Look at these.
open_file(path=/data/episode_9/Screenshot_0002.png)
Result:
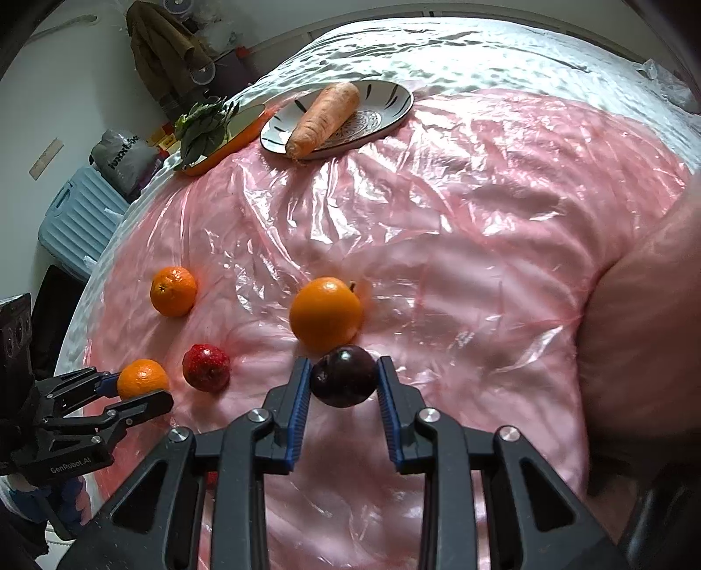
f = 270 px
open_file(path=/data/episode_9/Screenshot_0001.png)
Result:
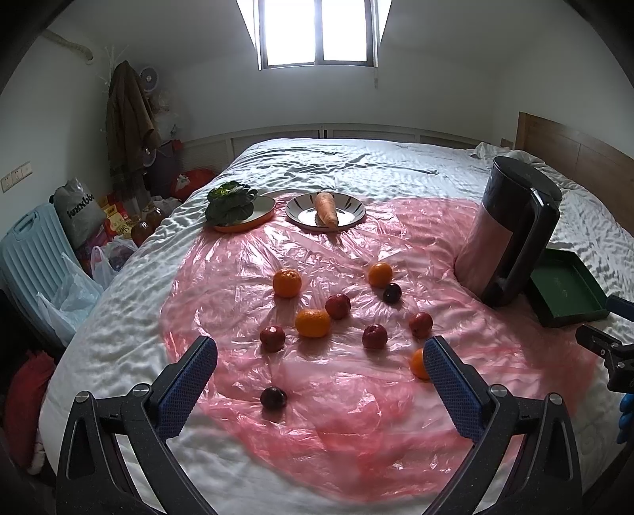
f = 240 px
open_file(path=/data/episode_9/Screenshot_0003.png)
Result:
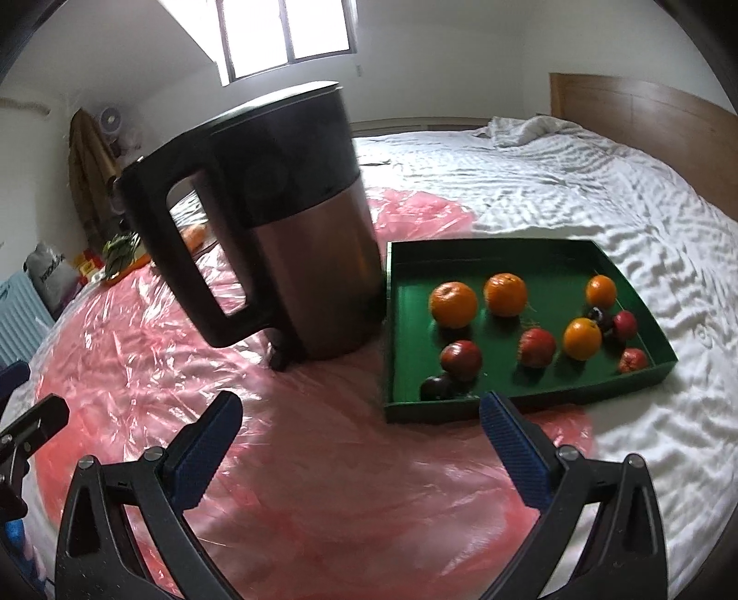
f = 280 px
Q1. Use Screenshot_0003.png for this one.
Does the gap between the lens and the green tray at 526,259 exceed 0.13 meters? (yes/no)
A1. Yes

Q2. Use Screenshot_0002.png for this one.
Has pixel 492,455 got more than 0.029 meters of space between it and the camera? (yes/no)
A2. Yes

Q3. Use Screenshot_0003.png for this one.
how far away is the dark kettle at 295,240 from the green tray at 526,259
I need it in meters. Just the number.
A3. 0.300

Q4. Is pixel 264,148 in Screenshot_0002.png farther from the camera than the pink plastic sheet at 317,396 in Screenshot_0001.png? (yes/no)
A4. Yes

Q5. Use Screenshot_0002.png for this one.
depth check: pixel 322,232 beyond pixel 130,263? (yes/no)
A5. No

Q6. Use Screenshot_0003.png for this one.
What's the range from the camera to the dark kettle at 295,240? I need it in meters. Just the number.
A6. 0.191

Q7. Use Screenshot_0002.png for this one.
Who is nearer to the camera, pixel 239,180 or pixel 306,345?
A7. pixel 306,345

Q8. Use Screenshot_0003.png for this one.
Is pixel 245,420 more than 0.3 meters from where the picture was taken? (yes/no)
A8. No

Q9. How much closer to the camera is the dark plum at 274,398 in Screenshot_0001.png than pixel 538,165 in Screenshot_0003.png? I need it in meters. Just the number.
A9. 0.456

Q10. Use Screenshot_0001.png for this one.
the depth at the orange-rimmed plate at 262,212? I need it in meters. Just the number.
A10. 0.560

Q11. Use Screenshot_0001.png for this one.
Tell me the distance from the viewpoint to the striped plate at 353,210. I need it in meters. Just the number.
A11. 0.607

